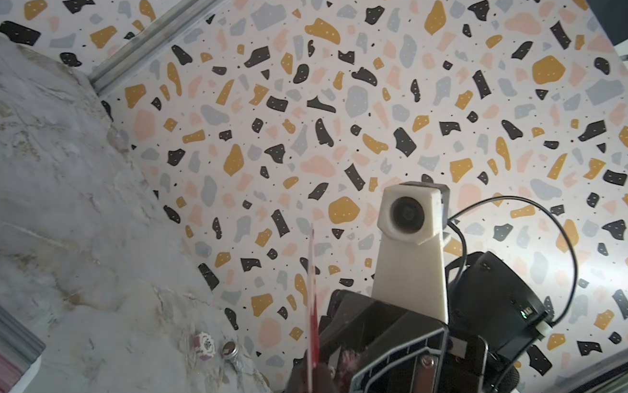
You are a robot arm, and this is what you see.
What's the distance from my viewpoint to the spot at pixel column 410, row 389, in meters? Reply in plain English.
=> The estimated depth of the spot at pixel column 410, row 389 from the camera is 0.16 metres.
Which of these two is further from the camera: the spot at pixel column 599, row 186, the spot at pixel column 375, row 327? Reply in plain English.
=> Looking at the spot at pixel column 599, row 186 and the spot at pixel column 375, row 327, the one further back is the spot at pixel column 599, row 186.
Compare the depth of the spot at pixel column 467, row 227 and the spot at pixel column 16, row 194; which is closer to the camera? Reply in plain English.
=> Looking at the spot at pixel column 467, row 227 and the spot at pixel column 16, row 194, what sits nearer the lens is the spot at pixel column 16, row 194.
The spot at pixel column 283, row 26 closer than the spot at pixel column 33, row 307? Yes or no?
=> no
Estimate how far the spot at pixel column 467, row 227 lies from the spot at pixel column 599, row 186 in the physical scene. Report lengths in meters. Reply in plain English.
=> The distance of the spot at pixel column 599, row 186 from the spot at pixel column 467, row 227 is about 0.26 metres.
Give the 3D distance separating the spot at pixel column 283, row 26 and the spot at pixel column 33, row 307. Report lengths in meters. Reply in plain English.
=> The distance from the spot at pixel column 283, row 26 to the spot at pixel column 33, row 307 is 0.58 metres.
